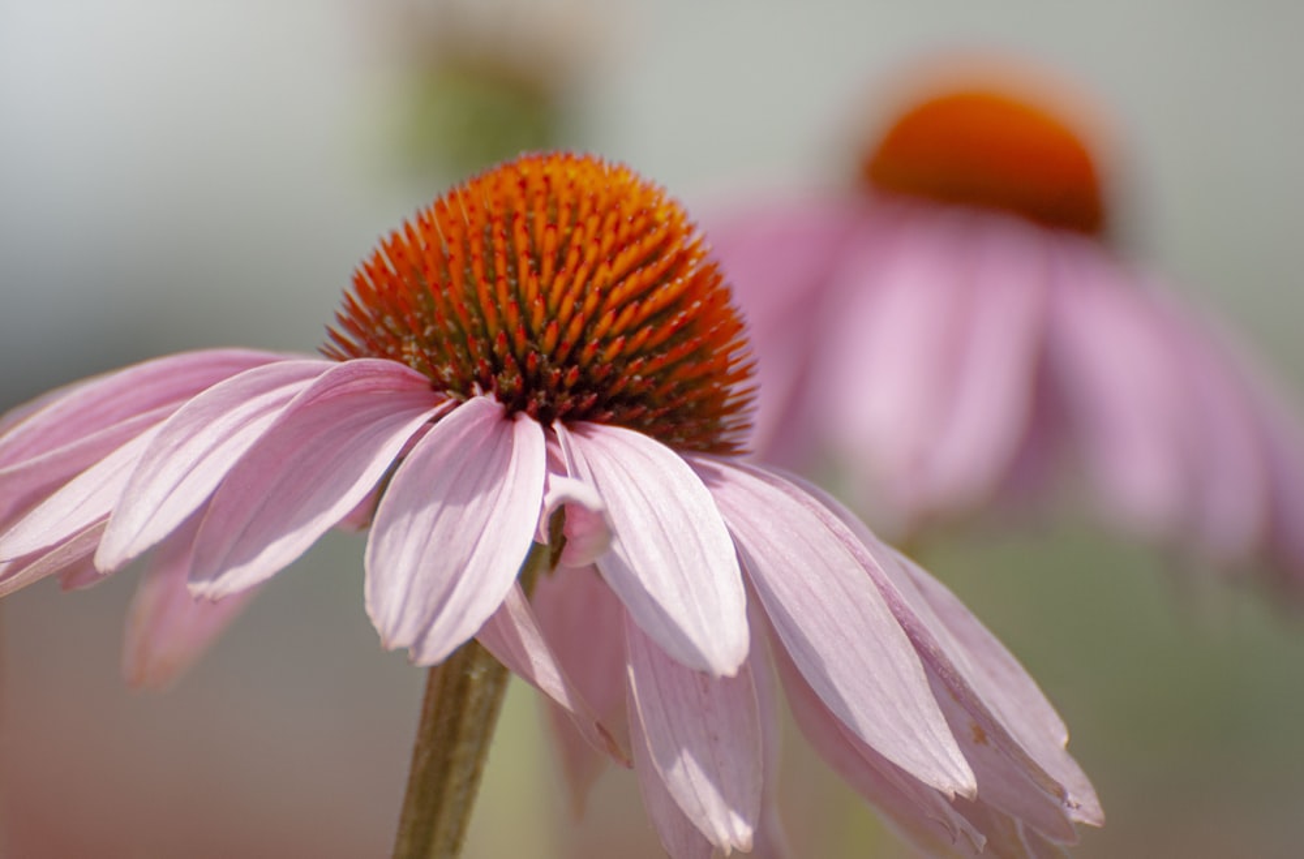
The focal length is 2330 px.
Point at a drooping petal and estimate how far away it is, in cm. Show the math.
Pixel: (982, 695)
Opposite edges: (794, 479), (1073, 836)
Span in the image = √((1073 - 794)² + (836 - 479)²) = 453 px
True span ≈ 3.1 cm
Distance from the camera = focal length × true span / span in the image = 2330 × 3.1 / 453 = 15.9 cm
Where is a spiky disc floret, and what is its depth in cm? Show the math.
Pixel: (558, 303)
Opposite edges: (374, 256), (746, 349)
Span in the image = √((746 - 374)² + (349 - 256)²) = 383 px
True span ≈ 3.0 cm
Distance from the camera = focal length × true span / span in the image = 2330 × 3.0 / 383 = 18.3 cm
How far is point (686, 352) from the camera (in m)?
0.184
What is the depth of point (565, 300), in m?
0.183
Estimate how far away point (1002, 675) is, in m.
0.167
